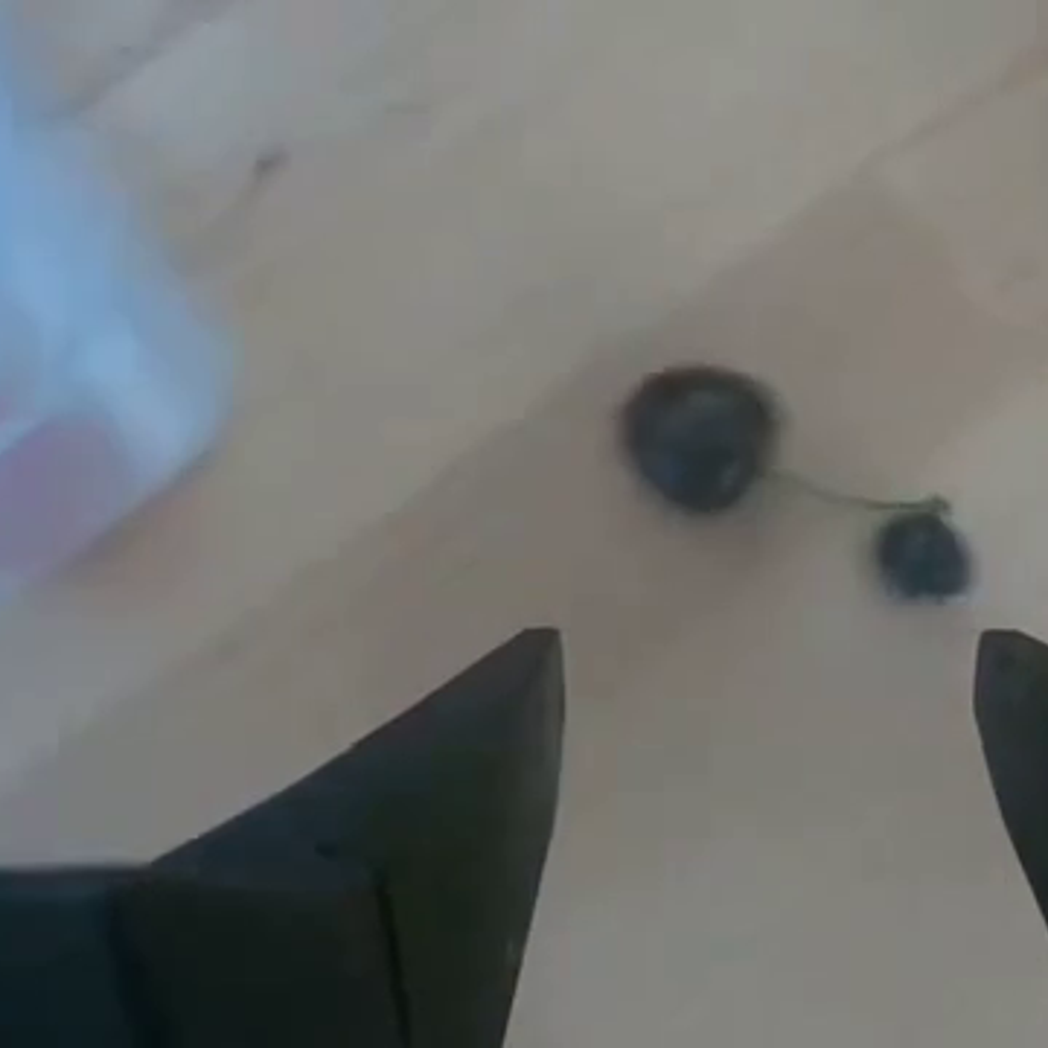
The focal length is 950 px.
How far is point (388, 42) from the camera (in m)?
0.167
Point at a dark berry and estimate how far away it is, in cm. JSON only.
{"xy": [700, 420], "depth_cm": 16.0}
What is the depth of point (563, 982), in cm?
15.4
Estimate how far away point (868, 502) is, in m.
0.160
